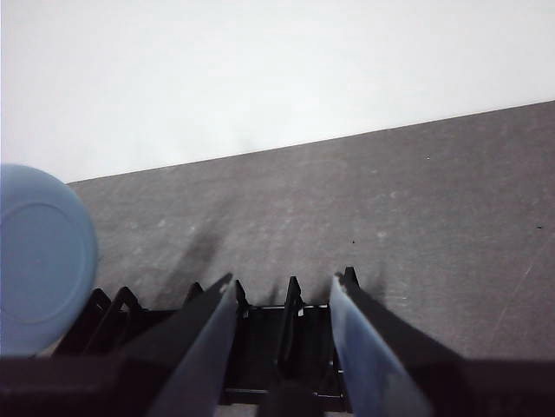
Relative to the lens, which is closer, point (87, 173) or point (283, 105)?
point (283, 105)

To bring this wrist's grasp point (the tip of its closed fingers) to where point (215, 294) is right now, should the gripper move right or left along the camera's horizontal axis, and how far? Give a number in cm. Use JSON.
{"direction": "left", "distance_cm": 1.9}

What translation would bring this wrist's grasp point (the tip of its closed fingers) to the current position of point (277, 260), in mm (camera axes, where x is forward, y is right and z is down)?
(436, -11, 51)

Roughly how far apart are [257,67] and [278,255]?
1.182 ft

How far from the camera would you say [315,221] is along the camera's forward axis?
609 mm

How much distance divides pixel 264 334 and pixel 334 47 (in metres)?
0.487

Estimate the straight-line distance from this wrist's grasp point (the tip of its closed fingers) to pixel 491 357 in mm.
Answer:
340

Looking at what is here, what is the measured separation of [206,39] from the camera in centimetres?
70.3

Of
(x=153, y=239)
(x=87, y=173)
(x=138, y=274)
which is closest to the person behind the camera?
(x=138, y=274)

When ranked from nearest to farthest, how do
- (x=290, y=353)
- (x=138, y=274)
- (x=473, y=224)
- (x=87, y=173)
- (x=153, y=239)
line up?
1. (x=290, y=353)
2. (x=473, y=224)
3. (x=138, y=274)
4. (x=153, y=239)
5. (x=87, y=173)

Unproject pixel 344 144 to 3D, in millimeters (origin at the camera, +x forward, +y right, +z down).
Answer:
(749, 116, -120)

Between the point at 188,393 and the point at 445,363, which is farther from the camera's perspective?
the point at 188,393

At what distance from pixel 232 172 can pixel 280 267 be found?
30.1 centimetres

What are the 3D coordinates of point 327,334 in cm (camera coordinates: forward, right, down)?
(44.4, 4.9, 14.4)

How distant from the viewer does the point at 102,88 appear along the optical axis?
80.3 cm

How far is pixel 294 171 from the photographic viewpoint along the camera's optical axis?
730mm

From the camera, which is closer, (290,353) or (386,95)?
(290,353)

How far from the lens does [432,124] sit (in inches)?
27.92

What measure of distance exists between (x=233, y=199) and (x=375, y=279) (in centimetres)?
32.6

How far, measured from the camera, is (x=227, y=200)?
2.379ft

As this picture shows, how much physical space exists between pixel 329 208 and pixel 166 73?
422mm

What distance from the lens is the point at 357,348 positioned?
3.92 inches

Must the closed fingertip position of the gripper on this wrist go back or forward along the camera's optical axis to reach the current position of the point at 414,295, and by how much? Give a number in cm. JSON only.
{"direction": "forward", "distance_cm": 32.3}

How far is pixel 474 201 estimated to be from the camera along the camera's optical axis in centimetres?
53.7

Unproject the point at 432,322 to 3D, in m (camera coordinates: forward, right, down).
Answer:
(0.426, 0.160, 0.125)

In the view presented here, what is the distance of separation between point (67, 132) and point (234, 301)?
0.927 meters

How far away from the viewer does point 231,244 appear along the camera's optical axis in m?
0.628
